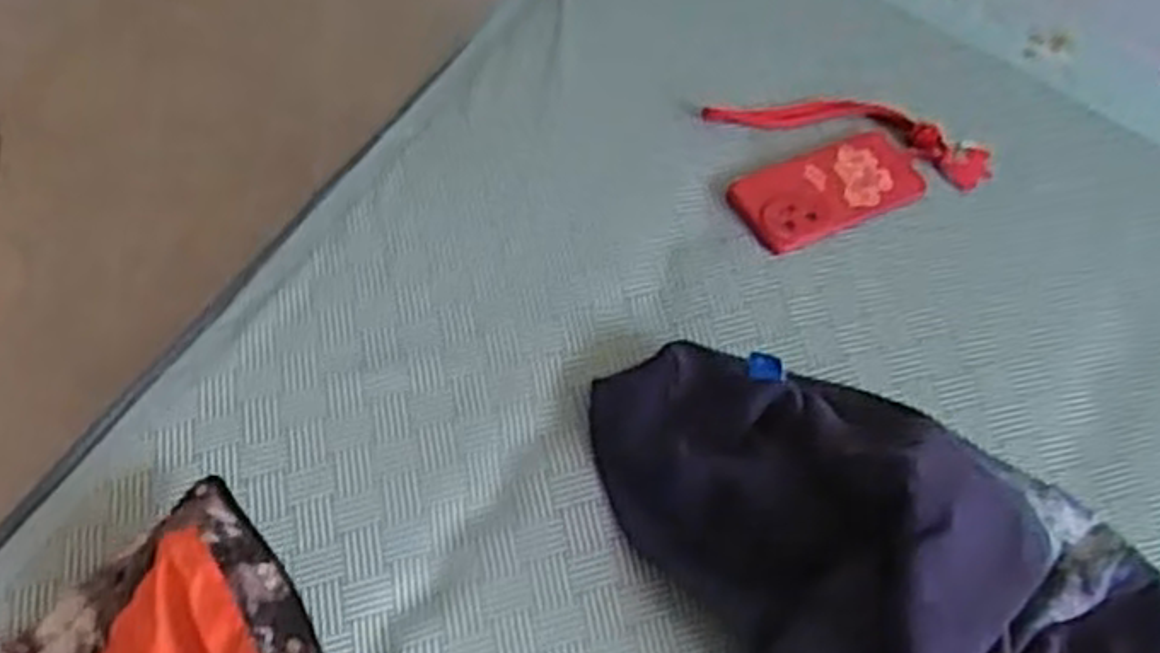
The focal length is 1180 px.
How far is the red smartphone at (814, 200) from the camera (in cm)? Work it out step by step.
Opposite edges: (742, 223), (913, 155)
Physical size across the line of sight ≈ 15.7 cm
Apparent size = √((913 - 742)² + (223 - 155)²) = 184 px
Depth = focal length · physical size / apparent size = 1180 · 15.7 / 184 = 100.7 cm
